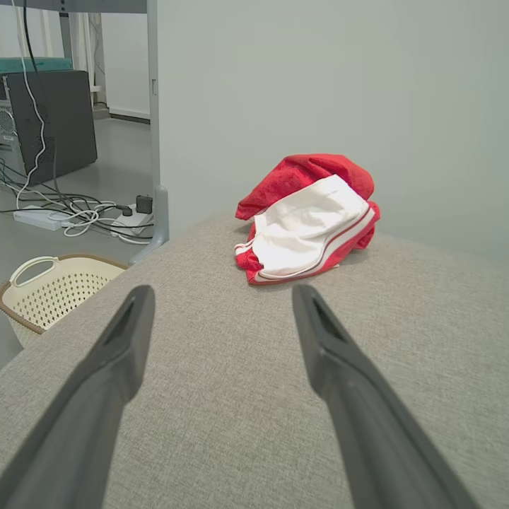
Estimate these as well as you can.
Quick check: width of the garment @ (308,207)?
approx. 5.2in
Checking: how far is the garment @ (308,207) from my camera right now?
approx. 14.4in
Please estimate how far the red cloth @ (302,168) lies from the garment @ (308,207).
approx. 2.2in
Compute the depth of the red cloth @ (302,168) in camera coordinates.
approx. 15.4in
